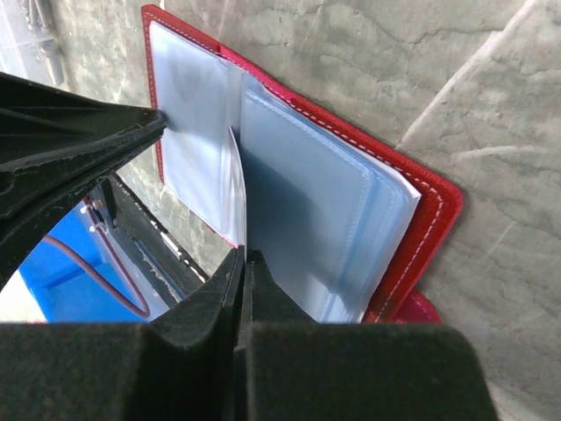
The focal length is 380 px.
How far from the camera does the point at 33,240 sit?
15.0cm

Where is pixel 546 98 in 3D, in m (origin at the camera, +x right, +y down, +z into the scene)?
(0.051, -0.021, 0.075)

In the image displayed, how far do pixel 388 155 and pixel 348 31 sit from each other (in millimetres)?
34

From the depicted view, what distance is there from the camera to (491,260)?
9.9 centimetres

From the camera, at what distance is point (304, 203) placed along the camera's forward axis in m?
0.135

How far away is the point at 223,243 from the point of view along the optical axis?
223 millimetres

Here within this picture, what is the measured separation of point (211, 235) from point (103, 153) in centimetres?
8.9

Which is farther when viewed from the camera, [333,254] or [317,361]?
[333,254]

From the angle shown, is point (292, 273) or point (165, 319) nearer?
point (165, 319)

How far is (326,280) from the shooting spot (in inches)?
5.59

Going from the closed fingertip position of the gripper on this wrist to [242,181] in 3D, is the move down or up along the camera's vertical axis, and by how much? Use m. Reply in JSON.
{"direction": "up", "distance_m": 0.030}

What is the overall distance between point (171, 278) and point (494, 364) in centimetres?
28.4

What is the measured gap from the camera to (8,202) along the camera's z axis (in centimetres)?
13.1

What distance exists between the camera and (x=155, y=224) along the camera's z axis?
1.031 feet

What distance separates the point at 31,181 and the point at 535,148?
155 mm

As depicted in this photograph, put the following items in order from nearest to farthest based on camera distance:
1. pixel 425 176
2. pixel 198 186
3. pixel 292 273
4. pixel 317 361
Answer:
1. pixel 317 361
2. pixel 425 176
3. pixel 292 273
4. pixel 198 186

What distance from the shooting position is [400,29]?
0.090 m

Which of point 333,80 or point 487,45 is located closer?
point 487,45

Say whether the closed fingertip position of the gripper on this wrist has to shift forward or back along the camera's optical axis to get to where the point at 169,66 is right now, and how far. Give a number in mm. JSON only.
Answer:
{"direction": "forward", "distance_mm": 19}

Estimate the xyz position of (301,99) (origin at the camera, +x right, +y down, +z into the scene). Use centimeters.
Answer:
(0.7, -3.5, 12.1)

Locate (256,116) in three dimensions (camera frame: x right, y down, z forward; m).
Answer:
(-0.009, -0.034, 0.136)

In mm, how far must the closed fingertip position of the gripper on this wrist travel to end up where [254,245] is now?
20

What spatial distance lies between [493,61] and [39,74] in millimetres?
356

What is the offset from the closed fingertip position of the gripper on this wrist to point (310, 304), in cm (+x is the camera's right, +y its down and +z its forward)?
(2.6, 2.0, 0.6)

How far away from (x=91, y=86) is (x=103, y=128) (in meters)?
0.149

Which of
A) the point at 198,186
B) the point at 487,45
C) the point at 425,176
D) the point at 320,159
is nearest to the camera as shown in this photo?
the point at 487,45

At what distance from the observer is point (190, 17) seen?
150 millimetres
